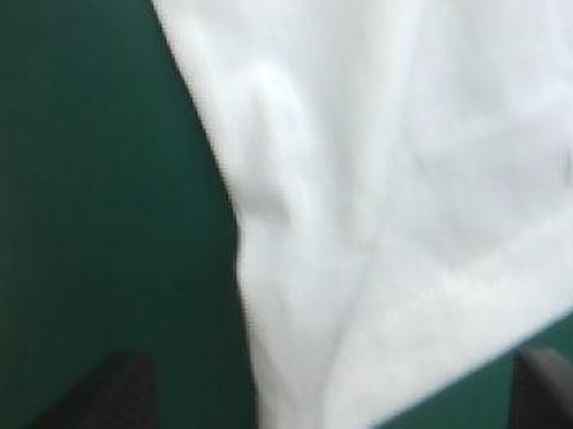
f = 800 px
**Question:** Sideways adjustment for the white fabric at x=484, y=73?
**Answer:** Right 3.6 cm

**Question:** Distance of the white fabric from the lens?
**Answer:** 19.1 cm

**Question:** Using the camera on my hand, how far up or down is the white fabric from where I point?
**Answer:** Up 3.2 cm

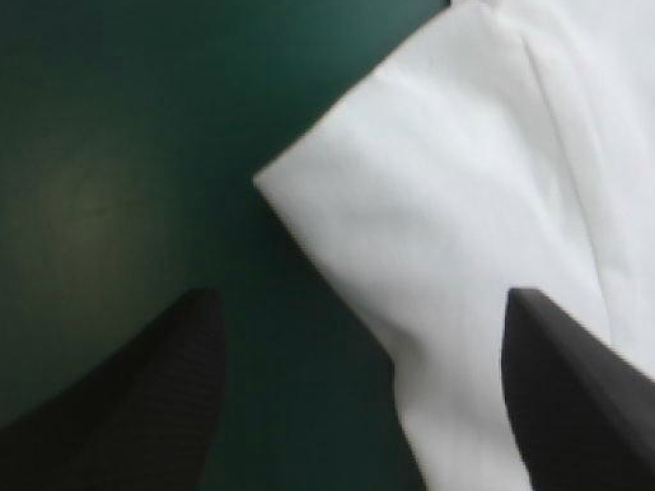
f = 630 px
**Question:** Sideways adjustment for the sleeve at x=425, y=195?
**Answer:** Right 1.7 cm

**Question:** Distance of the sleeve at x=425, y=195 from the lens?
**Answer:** 17.6 cm

